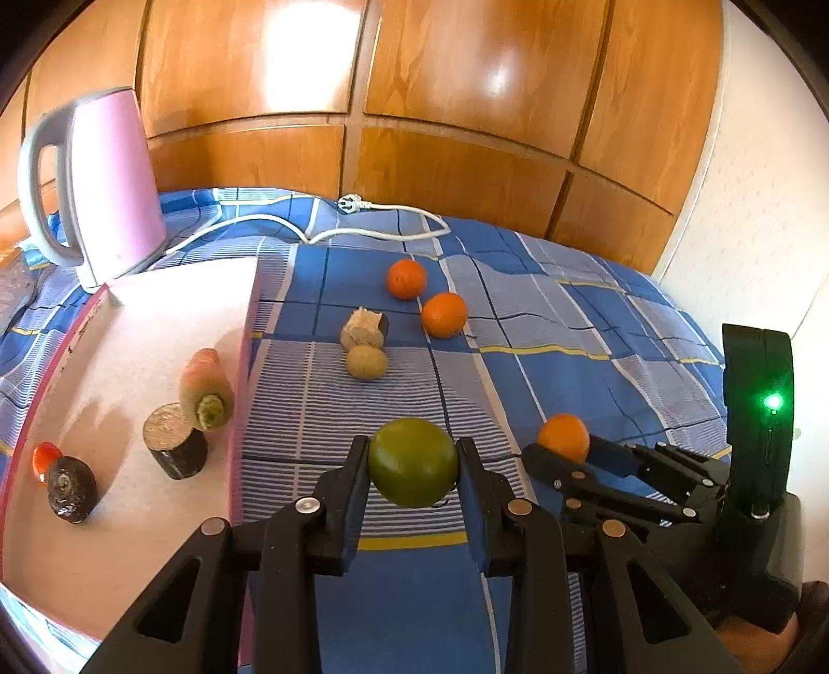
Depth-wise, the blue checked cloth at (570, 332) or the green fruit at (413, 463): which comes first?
green fruit

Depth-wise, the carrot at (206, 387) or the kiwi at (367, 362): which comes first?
carrot

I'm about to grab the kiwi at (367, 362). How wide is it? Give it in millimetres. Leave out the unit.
28

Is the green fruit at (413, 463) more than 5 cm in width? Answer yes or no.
No

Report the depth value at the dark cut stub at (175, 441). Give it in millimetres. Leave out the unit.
124

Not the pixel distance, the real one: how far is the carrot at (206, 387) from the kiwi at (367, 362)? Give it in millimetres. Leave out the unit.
110

